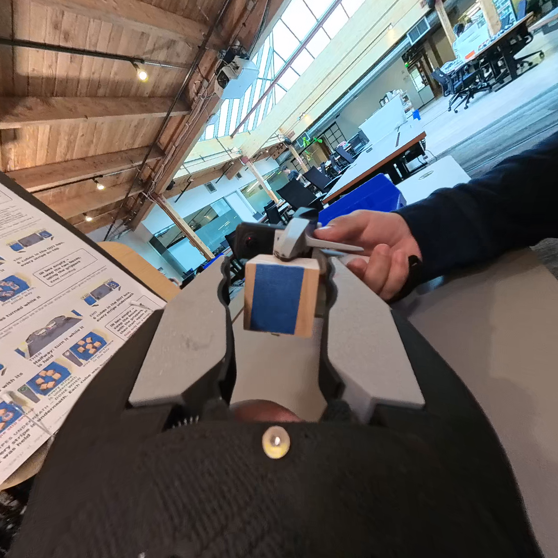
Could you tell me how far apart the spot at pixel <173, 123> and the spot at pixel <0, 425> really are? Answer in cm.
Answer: It's about 583.1 cm.
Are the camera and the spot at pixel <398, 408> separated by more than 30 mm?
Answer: yes
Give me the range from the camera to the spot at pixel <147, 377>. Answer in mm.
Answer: 67 mm, roughly.
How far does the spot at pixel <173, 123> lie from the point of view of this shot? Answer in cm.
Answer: Maybe 473.0 cm.
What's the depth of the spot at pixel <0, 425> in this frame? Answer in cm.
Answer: Roughly 28.6 cm.
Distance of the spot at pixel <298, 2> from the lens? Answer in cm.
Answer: It's roughly 438.6 cm from the lens.
